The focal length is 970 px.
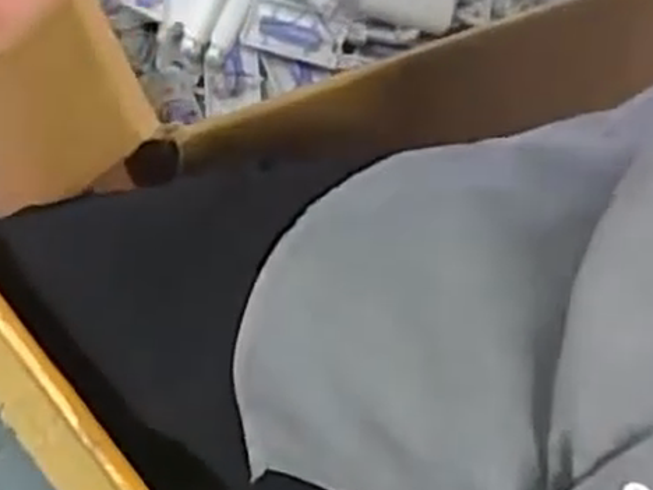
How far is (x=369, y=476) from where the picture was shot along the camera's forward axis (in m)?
0.499

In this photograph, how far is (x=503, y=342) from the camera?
471 millimetres

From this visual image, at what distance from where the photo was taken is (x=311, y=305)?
501mm

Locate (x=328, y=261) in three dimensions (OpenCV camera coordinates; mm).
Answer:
(-1, 8, 502)

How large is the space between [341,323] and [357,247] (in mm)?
38

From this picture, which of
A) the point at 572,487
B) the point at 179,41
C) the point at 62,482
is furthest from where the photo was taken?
the point at 179,41

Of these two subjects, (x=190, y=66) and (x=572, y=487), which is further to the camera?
(x=190, y=66)

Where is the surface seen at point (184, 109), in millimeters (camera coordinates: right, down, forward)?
(-117, -112, 800)

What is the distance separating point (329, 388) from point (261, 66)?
378 millimetres

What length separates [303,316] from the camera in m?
0.501

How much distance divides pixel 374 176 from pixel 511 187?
67 mm

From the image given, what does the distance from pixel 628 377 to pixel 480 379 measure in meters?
0.069

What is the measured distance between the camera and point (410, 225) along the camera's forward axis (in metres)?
0.494

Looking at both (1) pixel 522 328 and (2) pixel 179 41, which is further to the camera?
(2) pixel 179 41

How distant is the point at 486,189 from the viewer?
487mm

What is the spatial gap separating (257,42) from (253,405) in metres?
0.383

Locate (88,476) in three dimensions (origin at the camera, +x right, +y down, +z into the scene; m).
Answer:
(-0.087, 0.086, 0.347)

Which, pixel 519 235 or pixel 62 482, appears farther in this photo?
pixel 519 235

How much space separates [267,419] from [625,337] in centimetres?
17.8

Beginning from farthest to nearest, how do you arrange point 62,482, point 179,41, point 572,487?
point 179,41
point 572,487
point 62,482

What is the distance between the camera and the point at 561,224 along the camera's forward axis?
463mm

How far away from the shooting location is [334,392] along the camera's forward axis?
495 mm

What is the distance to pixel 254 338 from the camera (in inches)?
19.88
